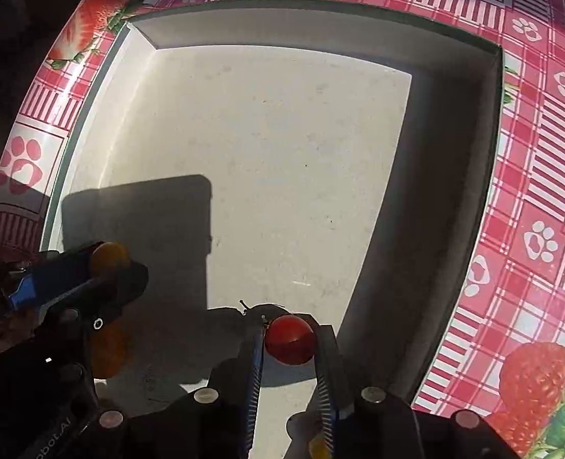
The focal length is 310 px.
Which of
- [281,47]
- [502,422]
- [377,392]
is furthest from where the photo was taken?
[281,47]

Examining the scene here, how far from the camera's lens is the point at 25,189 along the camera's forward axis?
184mm

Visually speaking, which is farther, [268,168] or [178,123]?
[178,123]

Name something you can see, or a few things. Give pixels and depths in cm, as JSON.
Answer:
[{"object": "red cherry tomato", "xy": [289, 338], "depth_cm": 11.4}, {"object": "tray", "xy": [493, 123], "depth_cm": 9.1}]

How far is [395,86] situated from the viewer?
0.133 m

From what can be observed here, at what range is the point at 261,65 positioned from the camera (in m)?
0.156

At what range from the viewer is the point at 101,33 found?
0.603 feet

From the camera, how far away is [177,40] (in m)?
0.171

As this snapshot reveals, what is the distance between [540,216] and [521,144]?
35mm

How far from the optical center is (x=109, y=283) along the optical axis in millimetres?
116

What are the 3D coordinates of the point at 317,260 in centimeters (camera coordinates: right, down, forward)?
(1.5, 1.4, 13.5)

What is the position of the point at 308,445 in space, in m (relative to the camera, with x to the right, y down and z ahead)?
(0.012, 0.104, 0.125)

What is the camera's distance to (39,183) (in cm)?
18.9

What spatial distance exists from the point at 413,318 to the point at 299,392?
62 millimetres

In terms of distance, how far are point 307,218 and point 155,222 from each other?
0.085 m

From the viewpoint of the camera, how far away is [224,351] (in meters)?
0.143

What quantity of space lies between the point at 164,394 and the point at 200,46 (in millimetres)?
214

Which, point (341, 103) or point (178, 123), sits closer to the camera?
point (341, 103)
